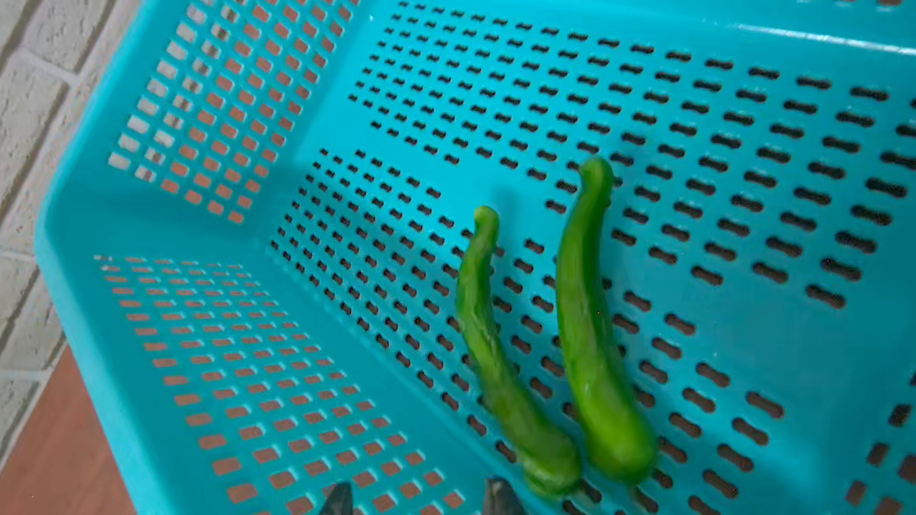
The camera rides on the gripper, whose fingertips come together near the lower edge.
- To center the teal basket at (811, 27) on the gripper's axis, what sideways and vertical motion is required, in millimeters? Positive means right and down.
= +129, -80
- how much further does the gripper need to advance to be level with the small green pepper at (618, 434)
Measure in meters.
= 0.040
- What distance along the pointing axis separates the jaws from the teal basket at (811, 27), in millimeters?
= 112
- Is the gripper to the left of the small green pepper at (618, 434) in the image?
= yes
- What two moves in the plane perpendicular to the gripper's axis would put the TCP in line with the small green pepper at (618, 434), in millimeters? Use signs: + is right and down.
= +56, +22
